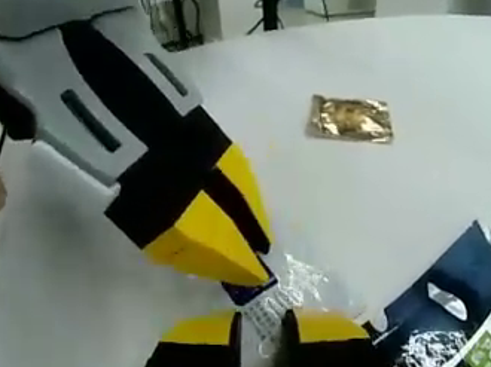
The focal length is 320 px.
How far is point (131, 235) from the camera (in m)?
0.10
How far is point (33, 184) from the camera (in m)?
0.20
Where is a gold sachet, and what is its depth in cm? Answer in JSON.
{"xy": [351, 118], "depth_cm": 24.0}
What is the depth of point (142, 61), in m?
0.12
